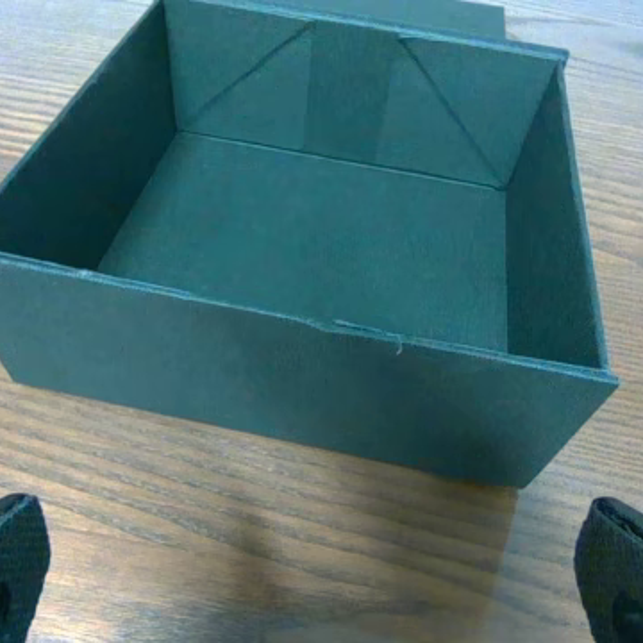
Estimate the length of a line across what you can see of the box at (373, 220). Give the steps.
Actual size ≈ 19.4 cm
Endpoints: (35, 146), (592, 268)
Size in the image = √((592 - 35)² + (268 - 146)²) = 570 px
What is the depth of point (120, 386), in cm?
21.6
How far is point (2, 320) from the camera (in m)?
0.19
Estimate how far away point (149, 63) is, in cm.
28.0
